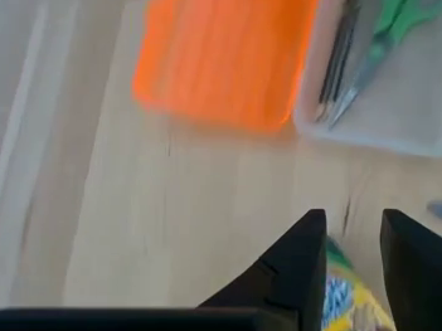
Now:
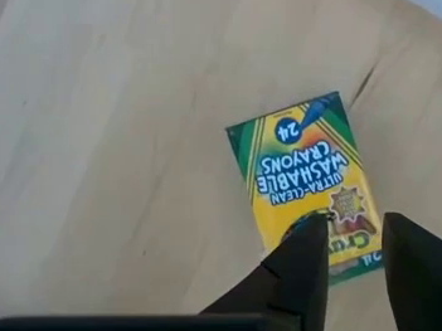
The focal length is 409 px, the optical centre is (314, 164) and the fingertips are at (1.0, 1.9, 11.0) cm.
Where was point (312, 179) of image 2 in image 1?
[330, 308]
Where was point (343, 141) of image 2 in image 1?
[343, 270]
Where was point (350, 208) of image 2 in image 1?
[367, 322]
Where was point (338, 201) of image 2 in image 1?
[356, 320]
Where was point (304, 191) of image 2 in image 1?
[327, 321]
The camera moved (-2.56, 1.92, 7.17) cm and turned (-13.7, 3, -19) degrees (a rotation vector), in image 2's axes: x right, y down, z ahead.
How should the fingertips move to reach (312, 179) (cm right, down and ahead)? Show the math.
Same point in image 1: (330, 308)
Lens distortion: small
Corrected for the turn = (330, 308) rotated by (13.7, -3, 19) degrees = (279, 201)
Disparity in x = 279 - 312 = -33 px
Pixels from centre = 279 - 314 = -35 px
Depth = (focal length × move right - pixels from centre × move ahead) / disparity = (409 × (-2.56) - (-35) × 7.17) / (-33) = (-1047.04 - (-250.95)) / (-33) = -796.09 / (-33) = 24.1 cm
Right of the camera = (x - centre x) × depth / focal length = (312 - 314) × 24.1 / 409 = -0.1 cm
Down from the camera = (y - centre y) × depth / focal length = (179 - 164) × 24.1 / 409 = 0.9 cm
Offset = (right, down, depth) - fingertips = (-0.1, 0.9, 24.1) - (1.0, 1.9, 11.0) = (-1.1, -1.0, 13.1) cm
Between the fingers? no
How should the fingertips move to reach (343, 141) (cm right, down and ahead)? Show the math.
Same point in image 1: (343, 270)
Lens distortion: small
Corrected for the turn = (343, 270) rotated by (13.7, -3, 19) degrees = (302, 172)
Disparity in x = 302 - 343 = -41 px
Pixels from centre = 302 - 314 = -12 px
Depth = (focal length × move right - pixels from centre × move ahead) / disparity = (409 × (-2.56) - (-12) × 7.17) / (-41) = (-1047.04 - (-86.04)) / (-41) = -961 / (-41) = 23.4 cm
Right of the camera = (x - centre x) × depth / focal length = (343 - 314) × 23.4 / 409 = 1.7 cm
Down from the camera = (y - centre y) × depth / focal length = (141 - 164) × 23.4 / 409 = -1.3 cm
Offset = (right, down, depth) - fingertips = (1.7, -1.3, 23.4) - (1.0, 1.9, 11.0) = (0.7, -3.2, 12.4) cm
Between the fingers? no
